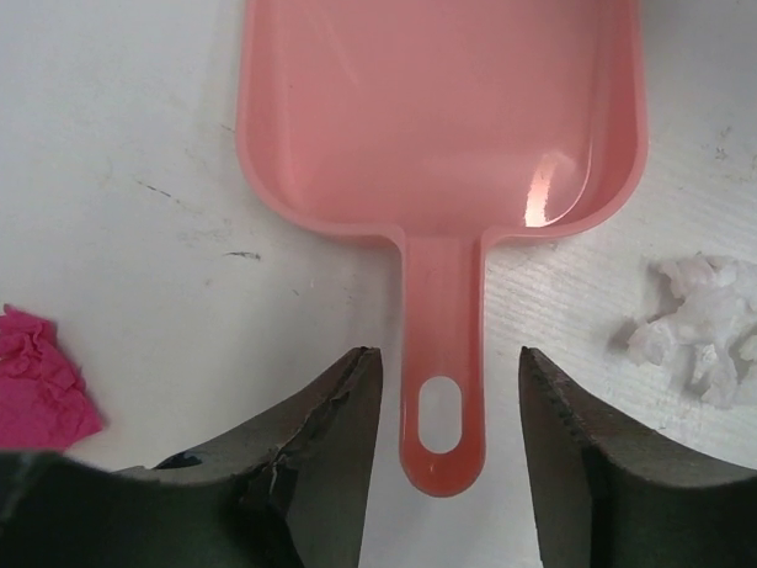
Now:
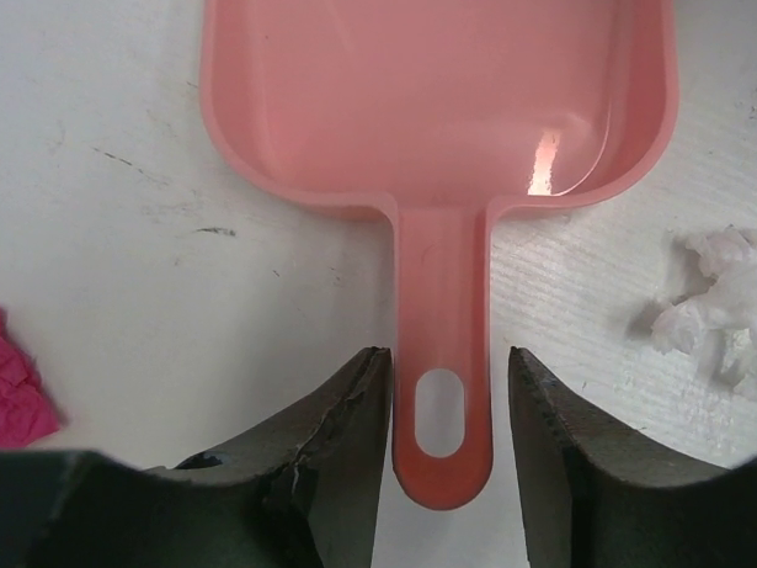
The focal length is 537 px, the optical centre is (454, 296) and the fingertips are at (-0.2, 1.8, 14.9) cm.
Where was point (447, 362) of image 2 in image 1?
[447, 370]
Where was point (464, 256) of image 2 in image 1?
[462, 279]
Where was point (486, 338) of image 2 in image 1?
[481, 351]
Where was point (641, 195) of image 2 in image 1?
[620, 225]
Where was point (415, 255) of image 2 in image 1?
[419, 278]
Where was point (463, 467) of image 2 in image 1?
[460, 461]
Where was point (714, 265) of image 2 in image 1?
[683, 288]
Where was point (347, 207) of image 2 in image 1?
[361, 236]
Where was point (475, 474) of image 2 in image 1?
[471, 467]
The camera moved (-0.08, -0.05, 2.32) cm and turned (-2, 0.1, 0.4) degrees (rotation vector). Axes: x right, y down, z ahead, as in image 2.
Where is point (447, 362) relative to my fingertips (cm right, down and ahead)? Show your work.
Match in image 1: (447, 370)
Lens distortion: small
Without the rotation = (447, 370) rotated by (2, -0.1, -0.4) degrees = (447, 351)
Disparity in y = 351 - 362 = -11 px
Pixels from centre = 351 - 296 = 55 px
Depth = (focal length * move down - pixels from centre * move ahead) / disparity = (537 * (-0.05) - 55 * 2.32) / (-11) = (-26.85 - 127.6) / (-11) = -154.45 / (-11) = 14.0 cm
Right of the camera = (x - centre x) * depth / focal length = (447 - 454) * 14.0 / 537 = -0.2 cm
Down from the camera = (y - centre y) * depth / focal length = (362 - 296) * 14.0 / 537 = 1.7 cm
From the fingertips = (right, down, depth) - fingertips = (-0.2, 1.7, 14.0) - (-0.2, 1.8, 14.9) = (0.0, -0.1, -0.9) cm
If I closed now, would that point be between the fingertips? yes
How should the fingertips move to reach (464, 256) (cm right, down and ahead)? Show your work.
Match in image 1: (462, 279)
Lens distortion: small
Without the rotation = (462, 279) rotated by (2, -0.1, -0.4) degrees = (461, 260)
Disparity in y = 260 - 256 = 4 px, too small to triangulate
Estimated depth ≈ 14.3 cm
Right of the camera = (x - centre x) * depth / focal length = (464 - 454) * 14.3 / 537 = 0.3 cm
Down from the camera = (y - centre y) * depth / focal length = (256 - 296) * 14.3 / 537 = -1.1 cm
From the fingertips = (right, down, depth) - fingertips = (0.3, -1.1, 14.3) - (-0.2, 1.8, 14.9) = (0.5, -2.9, -0.6) cm
If I closed now, would that point be between the fingertips? no
